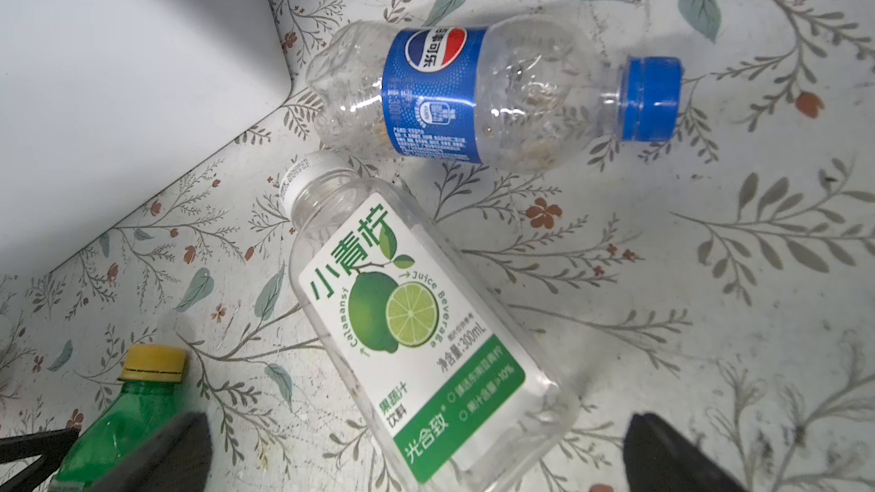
> Looking at this picture, how long is the lime-labelled bottle at (463, 401)?
1: 3.5 in 2: 6.0 in
2
> Could you tell me the width of the lime-labelled bottle at (463, 401)?
1: 2.6 in 2: 1.8 in
1
> Estimate the distance between the camera and the lime-labelled bottle at (463, 401).
1: 3.7 in 2: 5.8 in
2
